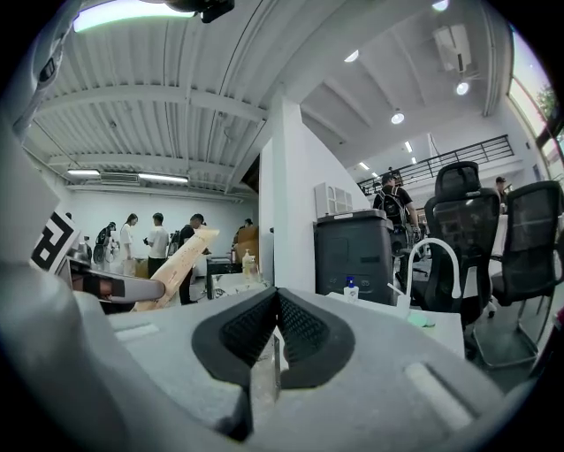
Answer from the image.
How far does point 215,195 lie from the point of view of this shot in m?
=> 3.71 m.
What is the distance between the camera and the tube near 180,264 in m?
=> 0.17 m.
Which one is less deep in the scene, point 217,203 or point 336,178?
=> Point 336,178.
